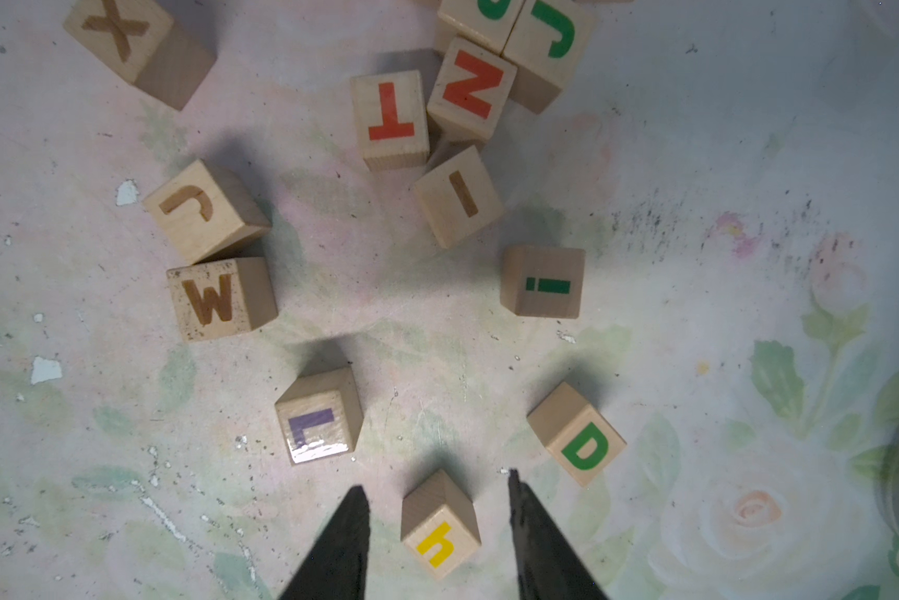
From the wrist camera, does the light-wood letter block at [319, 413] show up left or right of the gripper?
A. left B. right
A.

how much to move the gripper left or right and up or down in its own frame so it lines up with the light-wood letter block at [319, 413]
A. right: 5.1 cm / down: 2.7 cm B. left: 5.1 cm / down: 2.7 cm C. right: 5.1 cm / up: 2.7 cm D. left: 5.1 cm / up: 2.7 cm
B.

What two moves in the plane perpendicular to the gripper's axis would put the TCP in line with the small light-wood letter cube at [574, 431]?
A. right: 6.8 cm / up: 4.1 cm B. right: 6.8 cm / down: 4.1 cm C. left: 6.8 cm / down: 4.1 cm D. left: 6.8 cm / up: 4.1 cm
B.

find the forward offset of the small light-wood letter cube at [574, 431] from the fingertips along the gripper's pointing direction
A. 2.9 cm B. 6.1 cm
B.

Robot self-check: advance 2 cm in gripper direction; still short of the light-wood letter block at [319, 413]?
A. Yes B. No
A.

